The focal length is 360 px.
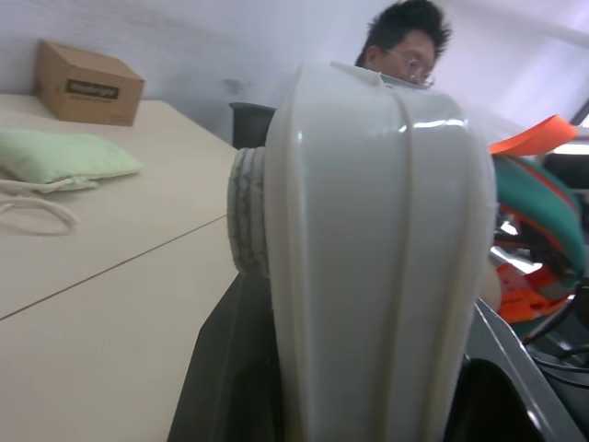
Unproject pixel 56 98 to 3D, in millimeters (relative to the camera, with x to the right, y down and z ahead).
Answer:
(-412, -217, 621)

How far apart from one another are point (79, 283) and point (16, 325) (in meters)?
0.07

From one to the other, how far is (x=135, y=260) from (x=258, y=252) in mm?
413

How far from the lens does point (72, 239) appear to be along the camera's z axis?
414 mm

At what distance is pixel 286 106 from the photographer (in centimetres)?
6.4

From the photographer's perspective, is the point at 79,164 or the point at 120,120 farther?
the point at 120,120

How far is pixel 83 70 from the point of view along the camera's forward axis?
0.61 m

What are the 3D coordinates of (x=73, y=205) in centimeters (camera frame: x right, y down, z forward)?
(-28.4, -2.1, 46.2)

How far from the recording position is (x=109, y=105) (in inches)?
26.60

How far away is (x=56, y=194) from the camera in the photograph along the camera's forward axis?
46.4 centimetres

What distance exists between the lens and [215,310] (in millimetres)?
70

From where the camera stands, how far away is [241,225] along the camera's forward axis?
6.3 cm

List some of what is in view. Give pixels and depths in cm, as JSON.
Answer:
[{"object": "person", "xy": [405, 41], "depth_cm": 93.2}]

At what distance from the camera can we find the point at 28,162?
1.401 feet

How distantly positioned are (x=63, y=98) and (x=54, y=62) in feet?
0.21

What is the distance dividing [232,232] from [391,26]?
1.05 meters

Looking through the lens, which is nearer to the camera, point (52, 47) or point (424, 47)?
point (52, 47)

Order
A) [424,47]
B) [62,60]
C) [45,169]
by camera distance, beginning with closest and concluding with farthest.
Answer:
[45,169] → [62,60] → [424,47]
